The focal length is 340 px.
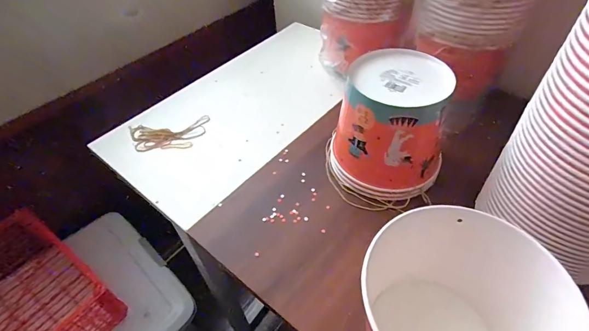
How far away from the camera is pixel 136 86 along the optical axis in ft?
3.172

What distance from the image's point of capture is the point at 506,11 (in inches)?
18.35

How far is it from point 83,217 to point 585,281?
1131 mm

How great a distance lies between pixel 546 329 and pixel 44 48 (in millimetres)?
975

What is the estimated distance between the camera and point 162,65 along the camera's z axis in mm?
1009

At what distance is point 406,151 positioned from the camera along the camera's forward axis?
1.421 feet

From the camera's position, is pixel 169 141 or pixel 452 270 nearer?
pixel 452 270

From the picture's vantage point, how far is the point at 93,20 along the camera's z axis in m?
0.801

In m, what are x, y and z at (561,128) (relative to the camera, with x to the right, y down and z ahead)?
(0.274, -0.038, 0.349)

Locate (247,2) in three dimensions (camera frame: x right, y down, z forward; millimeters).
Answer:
(-147, -513, 1070)

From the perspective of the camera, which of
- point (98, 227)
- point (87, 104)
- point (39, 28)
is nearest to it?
point (39, 28)

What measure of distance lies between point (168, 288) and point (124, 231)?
20.0 centimetres

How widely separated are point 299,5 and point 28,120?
0.787 meters

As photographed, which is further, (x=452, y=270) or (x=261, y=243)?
(x=261, y=243)

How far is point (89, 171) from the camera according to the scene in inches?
37.43

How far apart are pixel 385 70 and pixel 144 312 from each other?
2.654 ft

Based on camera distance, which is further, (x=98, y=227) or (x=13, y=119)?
(x=98, y=227)

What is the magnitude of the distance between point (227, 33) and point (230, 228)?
81.9 cm

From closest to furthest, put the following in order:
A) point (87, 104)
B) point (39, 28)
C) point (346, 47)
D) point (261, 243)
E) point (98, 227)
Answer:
point (261, 243) < point (346, 47) < point (39, 28) < point (87, 104) < point (98, 227)

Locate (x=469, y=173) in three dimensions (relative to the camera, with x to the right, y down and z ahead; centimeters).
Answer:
(30.9, 1.4, 60.1)

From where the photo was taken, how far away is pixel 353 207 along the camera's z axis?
48.0cm

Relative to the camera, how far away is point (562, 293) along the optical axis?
0.268 m

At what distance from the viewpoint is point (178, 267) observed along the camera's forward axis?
903 millimetres
